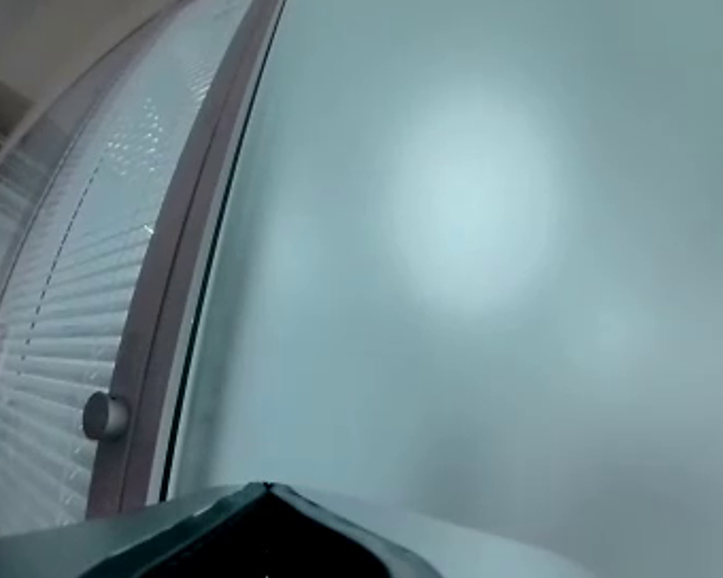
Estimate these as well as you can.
* **nearest to cam (the point at <164, 228>|the knob near <105, 415>):** knob near <105, 415>
* **which farther the point at <26, 245> vs the point at <217, 117>:** point at <26, 245>
* **camera-to-point at <43, 345> distance (m):** 0.227
* **the point at <143, 474> camera depth (m):** 0.131
* **camera depth of the point at <20, 321> (m):** 0.261
* **lens-to-point at <243, 52> distance (m):** 0.313
